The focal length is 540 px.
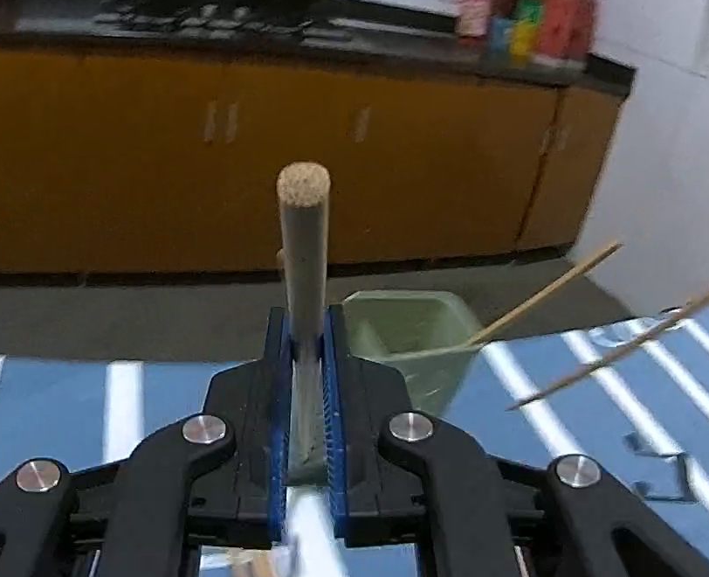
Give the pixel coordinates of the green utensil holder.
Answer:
[409, 347]

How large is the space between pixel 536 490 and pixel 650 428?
0.565 metres

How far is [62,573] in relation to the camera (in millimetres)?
57

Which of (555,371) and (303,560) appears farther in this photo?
(555,371)

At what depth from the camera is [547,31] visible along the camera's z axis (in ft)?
5.981

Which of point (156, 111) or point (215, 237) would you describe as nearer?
point (156, 111)

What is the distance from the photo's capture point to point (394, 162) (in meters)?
1.639

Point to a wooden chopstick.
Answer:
(304,225)

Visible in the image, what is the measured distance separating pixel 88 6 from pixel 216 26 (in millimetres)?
443

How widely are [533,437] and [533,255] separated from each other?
6.204ft

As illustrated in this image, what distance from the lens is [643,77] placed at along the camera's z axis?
5.887 feet

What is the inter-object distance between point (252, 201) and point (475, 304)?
85.1 centimetres

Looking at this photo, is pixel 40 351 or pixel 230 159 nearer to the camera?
pixel 40 351

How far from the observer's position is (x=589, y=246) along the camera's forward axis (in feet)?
7.179

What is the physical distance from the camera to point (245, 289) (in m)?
1.693

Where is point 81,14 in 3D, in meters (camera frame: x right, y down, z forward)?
(-0.762, -0.741, 1.221)

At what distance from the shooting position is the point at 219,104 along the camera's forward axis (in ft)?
4.325

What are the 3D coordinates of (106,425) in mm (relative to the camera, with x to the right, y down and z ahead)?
(-199, 121, 404)

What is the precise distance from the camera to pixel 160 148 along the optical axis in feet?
4.343
